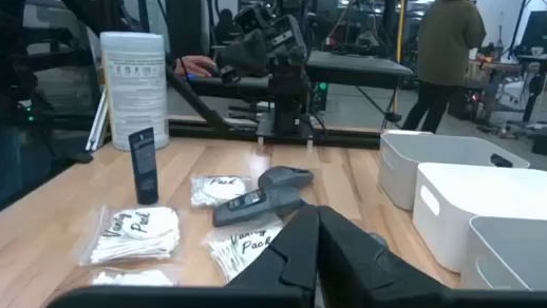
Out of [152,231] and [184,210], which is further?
[184,210]

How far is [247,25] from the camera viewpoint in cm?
60.1

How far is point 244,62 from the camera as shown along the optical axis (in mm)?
559

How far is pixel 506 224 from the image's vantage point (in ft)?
1.030

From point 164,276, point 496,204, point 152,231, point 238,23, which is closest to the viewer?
point 164,276

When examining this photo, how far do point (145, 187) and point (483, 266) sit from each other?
398 millimetres

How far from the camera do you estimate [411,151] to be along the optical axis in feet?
1.885

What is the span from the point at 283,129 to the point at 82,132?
0.438m

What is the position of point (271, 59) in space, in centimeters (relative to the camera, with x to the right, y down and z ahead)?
(-0.2, -15.9, 57.7)

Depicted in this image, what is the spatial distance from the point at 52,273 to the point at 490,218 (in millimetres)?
423

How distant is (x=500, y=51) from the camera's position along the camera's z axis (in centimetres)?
404.5

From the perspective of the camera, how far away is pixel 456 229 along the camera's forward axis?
0.337 metres

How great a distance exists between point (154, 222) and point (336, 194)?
273 millimetres

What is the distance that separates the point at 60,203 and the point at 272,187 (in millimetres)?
283

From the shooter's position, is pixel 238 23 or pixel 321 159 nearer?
pixel 238 23

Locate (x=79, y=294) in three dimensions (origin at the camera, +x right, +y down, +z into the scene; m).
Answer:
(-0.019, 0.014, 0.035)

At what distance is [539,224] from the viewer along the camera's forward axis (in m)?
0.314

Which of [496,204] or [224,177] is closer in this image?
[496,204]

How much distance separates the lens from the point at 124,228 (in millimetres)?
372

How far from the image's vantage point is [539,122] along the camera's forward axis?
3.855 m

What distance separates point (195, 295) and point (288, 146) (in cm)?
71.1

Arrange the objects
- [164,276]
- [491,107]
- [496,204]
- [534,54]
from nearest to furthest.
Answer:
[164,276] < [496,204] < [534,54] < [491,107]

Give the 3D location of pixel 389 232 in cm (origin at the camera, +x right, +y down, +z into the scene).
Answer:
(15.0, 10.2, 43.3)
